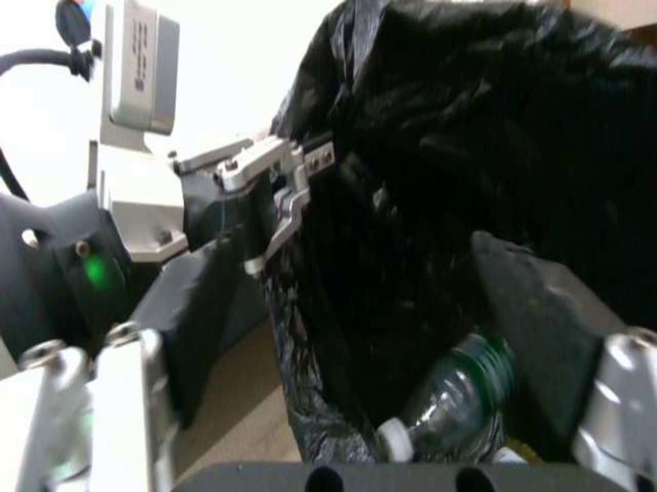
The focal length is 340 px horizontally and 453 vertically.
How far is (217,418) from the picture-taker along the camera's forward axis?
671 mm

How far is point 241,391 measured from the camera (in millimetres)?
693

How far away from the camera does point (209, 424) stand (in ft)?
2.19

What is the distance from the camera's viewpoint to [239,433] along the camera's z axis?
2.220ft
